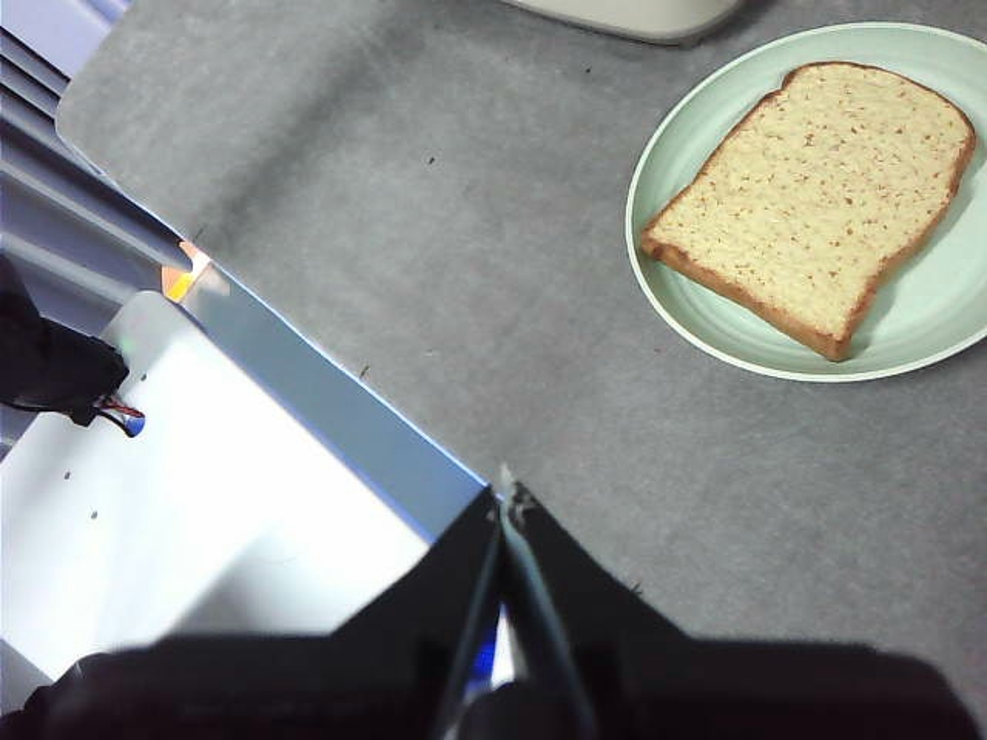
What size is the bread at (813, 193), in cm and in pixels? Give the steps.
Physical span: about 14.1 cm
Endpoints: (739, 302), (895, 74)
Span in pixels = sqrt((895 - 739)^2 + (302 - 74)^2) = 276 px
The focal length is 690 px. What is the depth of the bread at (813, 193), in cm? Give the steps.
Distance from the camera = focal length * physical span / span in pixels = 690 * 14.1 / 276 = 35.2 cm
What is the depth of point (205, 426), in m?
0.486
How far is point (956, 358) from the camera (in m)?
0.316
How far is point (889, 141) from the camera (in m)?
0.340
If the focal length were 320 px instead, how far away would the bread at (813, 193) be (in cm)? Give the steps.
Distance from the camera = focal length * physical span / span in pixels = 320 * 14.1 / 276 = 16.3 cm
